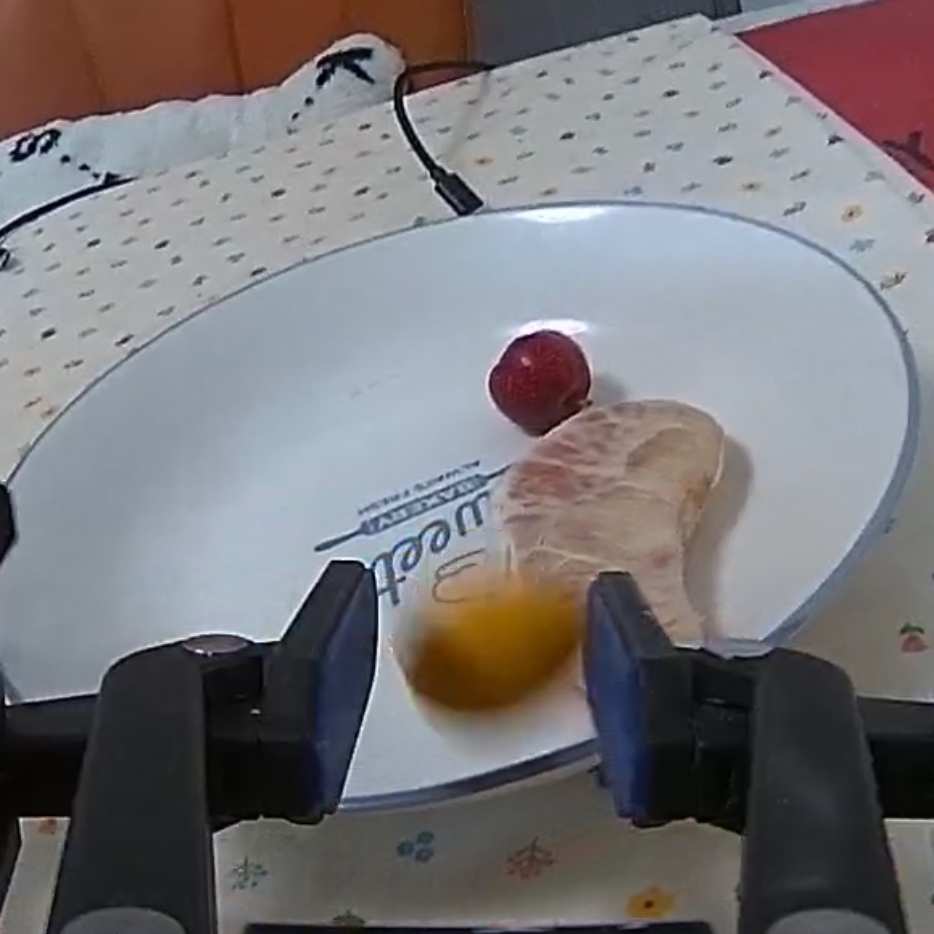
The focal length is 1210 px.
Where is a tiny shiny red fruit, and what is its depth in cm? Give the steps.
Pixel: (538, 380)
Edge pixels: (498, 409), (582, 350)
Apparent size = √((582 - 498)² + (409 - 350)²) = 103 px
Real size ≈ 2.5 cm
Depth = focal length · real size / apparent size = 1210 · 2.5 / 103 = 29.4 cm
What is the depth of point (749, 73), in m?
0.506
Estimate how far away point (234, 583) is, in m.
0.274
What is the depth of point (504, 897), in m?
0.188
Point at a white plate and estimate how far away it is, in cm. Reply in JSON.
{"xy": [305, 424], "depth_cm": 32.0}
